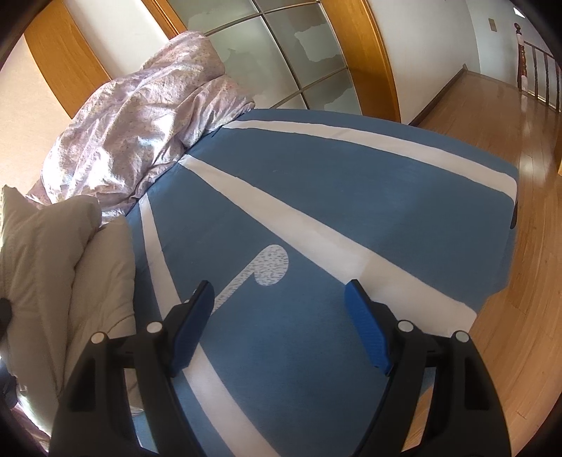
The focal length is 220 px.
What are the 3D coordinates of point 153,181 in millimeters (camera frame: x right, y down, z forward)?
(-296, -114, 436)

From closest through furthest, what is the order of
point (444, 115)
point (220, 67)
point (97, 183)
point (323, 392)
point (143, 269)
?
point (323, 392)
point (143, 269)
point (97, 183)
point (220, 67)
point (444, 115)

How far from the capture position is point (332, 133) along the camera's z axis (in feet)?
0.777

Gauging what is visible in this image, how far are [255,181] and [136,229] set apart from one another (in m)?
0.250

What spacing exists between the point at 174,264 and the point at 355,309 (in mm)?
186

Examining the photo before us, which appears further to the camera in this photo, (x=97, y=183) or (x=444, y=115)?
(x=444, y=115)

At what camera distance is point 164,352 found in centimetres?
6.1

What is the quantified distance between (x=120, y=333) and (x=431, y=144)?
0.343 metres

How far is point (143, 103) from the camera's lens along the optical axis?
0.357 meters

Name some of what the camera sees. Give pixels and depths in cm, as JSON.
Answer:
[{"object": "pink floral duvet", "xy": [141, 130], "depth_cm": 37.2}, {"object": "blue bed sheet", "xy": [351, 197], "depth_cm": 16.5}, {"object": "frosted sliding door", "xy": [299, 53], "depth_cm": 86.1}]

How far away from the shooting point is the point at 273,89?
0.914m

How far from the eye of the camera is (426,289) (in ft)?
0.323

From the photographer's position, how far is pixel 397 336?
66mm

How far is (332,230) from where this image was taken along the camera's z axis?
0.501 feet

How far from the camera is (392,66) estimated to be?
0.854 meters

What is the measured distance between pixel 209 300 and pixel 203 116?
1.491 feet

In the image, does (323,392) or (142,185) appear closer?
(323,392)

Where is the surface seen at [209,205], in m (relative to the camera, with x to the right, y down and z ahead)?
(-0.085, -0.029, 0.248)
